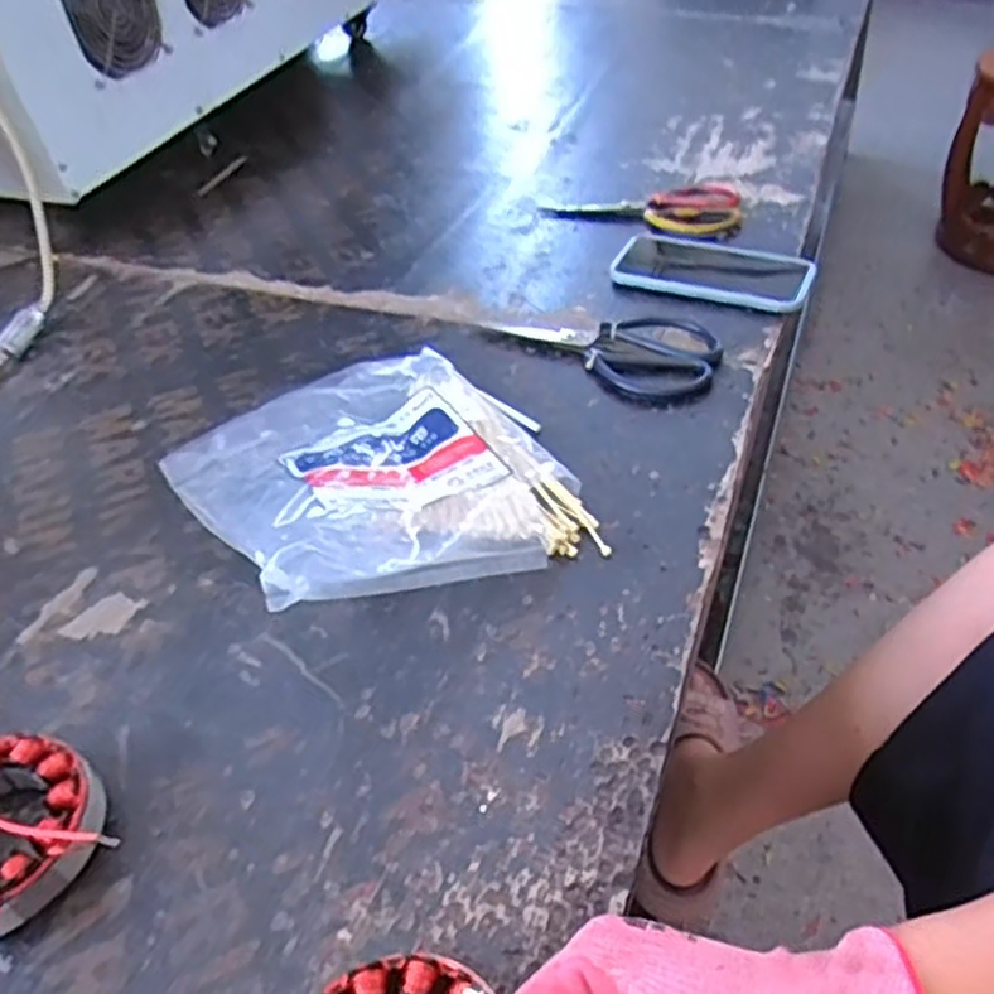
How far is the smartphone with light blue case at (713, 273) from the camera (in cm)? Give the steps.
Opposite edges: (615, 257), (811, 289)
True size ≈ 17.4 cm
Apparent size = √((811 - 615)² + (289 - 257)²) = 199 px
Focal length ≈ 850 px
Distance from the camera = focal length · true size / apparent size = 850 · 17.4 / 199 = 74.3 cm
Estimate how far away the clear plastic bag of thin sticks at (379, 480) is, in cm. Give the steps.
Opposite edges: (265, 602), (571, 471)
True size ≈ 20.8 cm
Apparent size = √((571 - 265)² + (602 - 471)²) = 333 px
Distance from the camera = focal length · true size / apparent size = 850 · 20.8 / 333 = 53.1 cm
